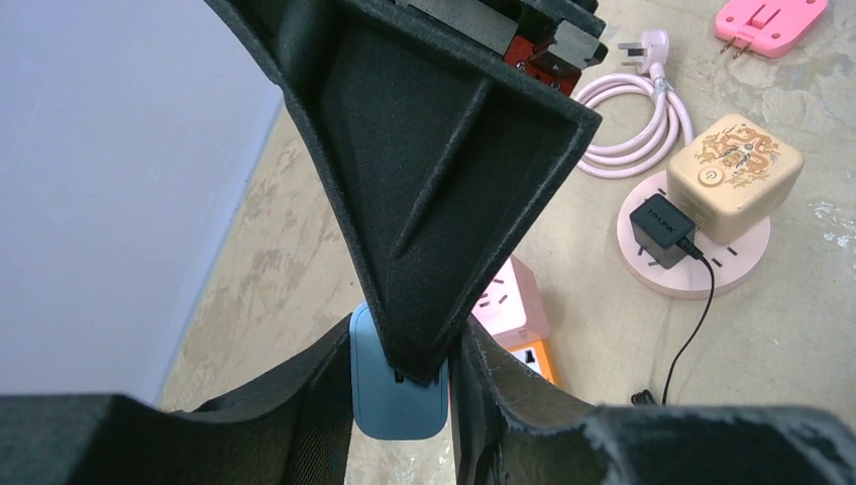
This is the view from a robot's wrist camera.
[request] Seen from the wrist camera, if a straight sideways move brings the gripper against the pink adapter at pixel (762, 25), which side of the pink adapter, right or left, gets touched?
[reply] left
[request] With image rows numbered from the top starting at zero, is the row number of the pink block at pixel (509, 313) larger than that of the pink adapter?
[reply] yes
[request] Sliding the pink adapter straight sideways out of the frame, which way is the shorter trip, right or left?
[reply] right
